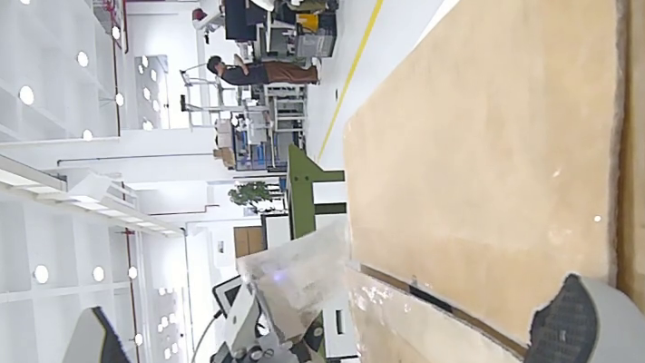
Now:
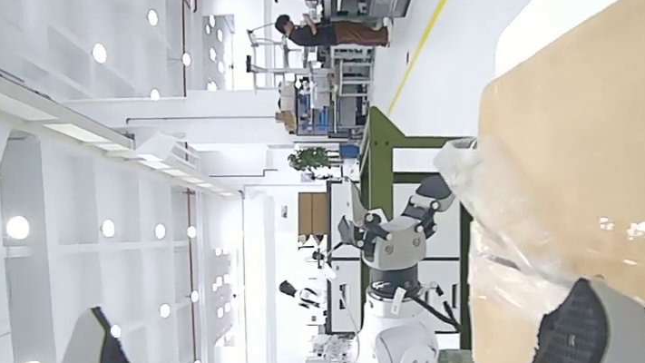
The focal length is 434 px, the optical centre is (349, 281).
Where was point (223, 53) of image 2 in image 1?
[158, 92]
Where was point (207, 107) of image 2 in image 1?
[143, 146]
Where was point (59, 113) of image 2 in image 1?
out of view
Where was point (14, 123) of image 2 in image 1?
out of view
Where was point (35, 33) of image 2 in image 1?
out of view
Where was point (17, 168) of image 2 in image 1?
out of view
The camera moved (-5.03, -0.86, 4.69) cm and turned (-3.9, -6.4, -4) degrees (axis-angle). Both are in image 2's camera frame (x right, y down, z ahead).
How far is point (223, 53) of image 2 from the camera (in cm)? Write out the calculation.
Match in image 1: (158, 92)
Lens distortion: small
With the camera's turn undone = (158, 92) rotated by (3.9, 6.4, 4) degrees = (222, 53)
Shift in x = 222 - 223 = -1 px, too small to triangulate
Estimated depth ≈ 641.7 cm
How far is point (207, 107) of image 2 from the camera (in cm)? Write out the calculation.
Match in image 1: (143, 146)
Lens distortion: small
With the camera's turn undone = (143, 146) rotated by (3.9, 6.4, 4) degrees = (206, 107)
Shift in x = 206 - 207 = -1 px, too small to triangulate
Estimated depth ≈ 577.0 cm
